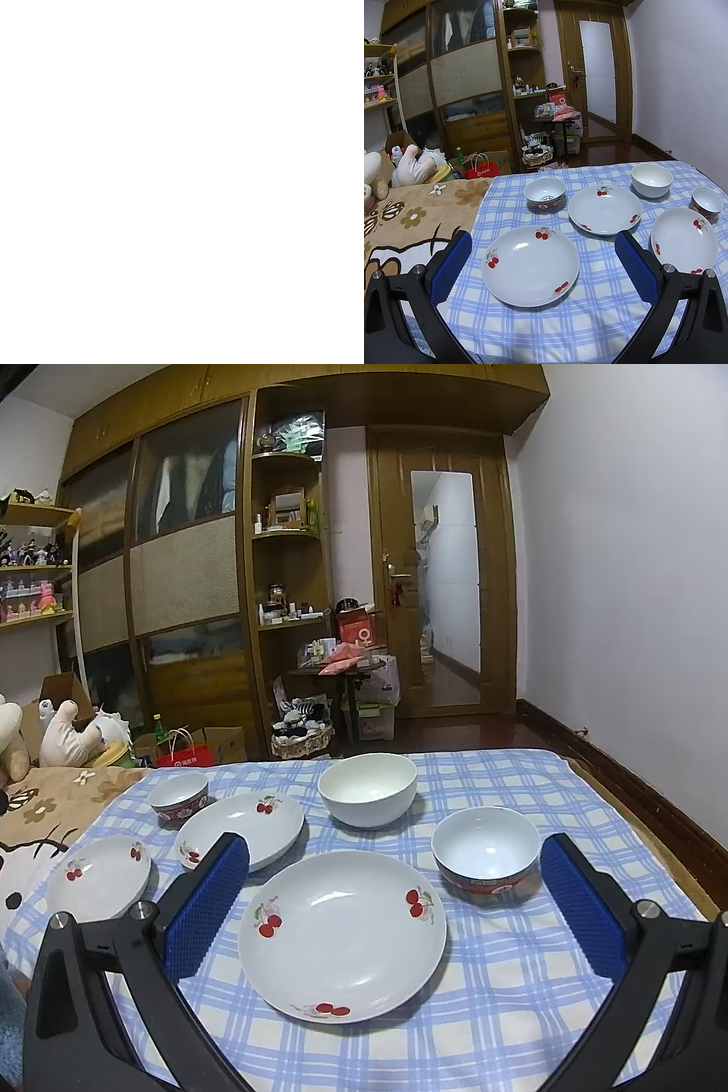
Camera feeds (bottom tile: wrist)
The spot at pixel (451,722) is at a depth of 218.5 cm.
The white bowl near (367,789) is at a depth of 50.9 cm.
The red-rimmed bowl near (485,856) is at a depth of 34.8 cm.
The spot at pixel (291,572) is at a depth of 161.6 cm.
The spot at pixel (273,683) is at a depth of 164.8 cm.
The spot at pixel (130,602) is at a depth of 140.9 cm.
